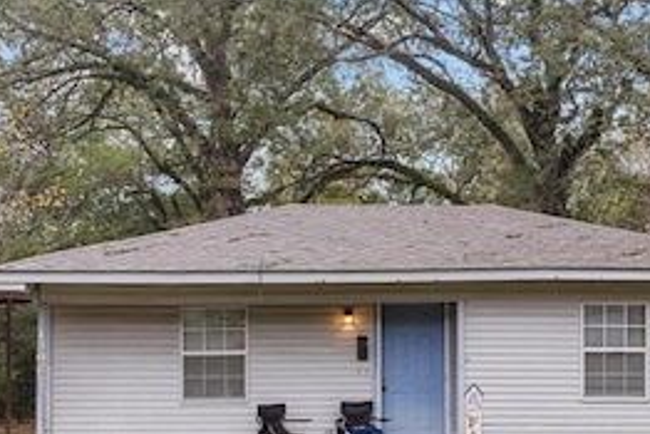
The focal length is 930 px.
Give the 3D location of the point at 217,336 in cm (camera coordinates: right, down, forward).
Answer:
(-131, 147, 1145)

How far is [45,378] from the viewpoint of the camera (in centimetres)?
1122

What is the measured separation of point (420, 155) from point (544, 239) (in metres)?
11.4

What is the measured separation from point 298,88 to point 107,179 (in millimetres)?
5147

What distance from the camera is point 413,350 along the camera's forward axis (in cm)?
1144

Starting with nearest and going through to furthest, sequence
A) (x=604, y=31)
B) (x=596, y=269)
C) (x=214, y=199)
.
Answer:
(x=596, y=269) < (x=604, y=31) < (x=214, y=199)

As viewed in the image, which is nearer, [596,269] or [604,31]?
[596,269]

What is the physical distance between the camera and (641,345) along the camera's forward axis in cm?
1044

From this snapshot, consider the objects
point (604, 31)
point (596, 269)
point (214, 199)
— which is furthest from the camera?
point (214, 199)

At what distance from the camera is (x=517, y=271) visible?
1007cm

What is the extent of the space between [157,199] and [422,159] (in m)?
6.45

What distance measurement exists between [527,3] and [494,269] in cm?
1020

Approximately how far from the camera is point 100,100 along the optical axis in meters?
21.3

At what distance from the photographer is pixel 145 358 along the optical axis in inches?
447

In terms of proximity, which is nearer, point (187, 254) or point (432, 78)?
point (187, 254)

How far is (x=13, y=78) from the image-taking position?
1973cm

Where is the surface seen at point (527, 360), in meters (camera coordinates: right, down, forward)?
(2.33, 1.65, 10.48)

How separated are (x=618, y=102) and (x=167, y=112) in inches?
377

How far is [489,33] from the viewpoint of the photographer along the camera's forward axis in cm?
1936

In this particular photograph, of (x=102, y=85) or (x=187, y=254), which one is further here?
(x=102, y=85)

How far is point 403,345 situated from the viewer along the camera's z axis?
37.5 ft

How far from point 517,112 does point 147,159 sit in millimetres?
8601

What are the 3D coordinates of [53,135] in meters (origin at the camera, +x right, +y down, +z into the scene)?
(-5.59, -1.64, 20.09)
